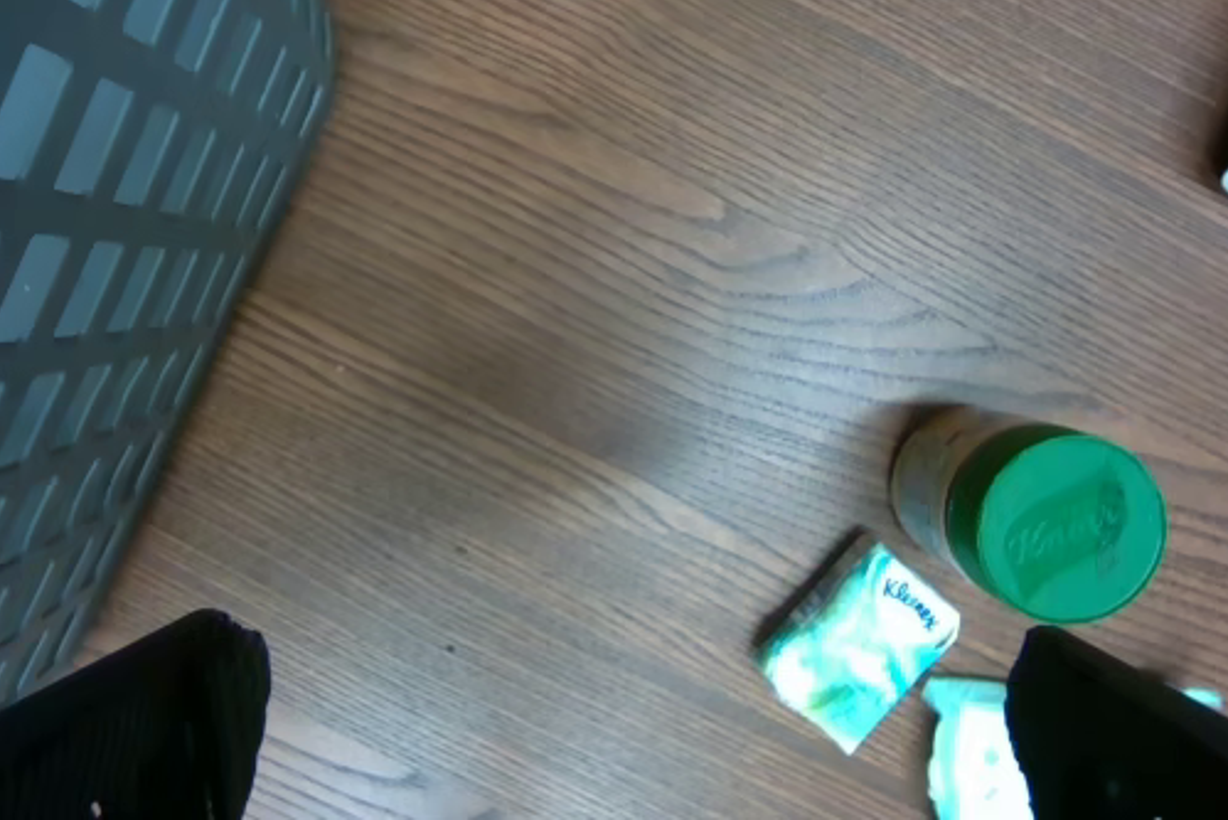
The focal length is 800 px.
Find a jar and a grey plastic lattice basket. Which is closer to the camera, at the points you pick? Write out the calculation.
Jar: pixel (1027, 501), depth ≈ 26.5 cm
Grey plastic lattice basket: pixel (87, 72), depth ≈ 16.2 cm
Depths: 16.2 < 26.5
Answer: grey plastic lattice basket
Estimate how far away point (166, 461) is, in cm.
34.2
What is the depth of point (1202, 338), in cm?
34.7
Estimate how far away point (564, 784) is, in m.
0.36
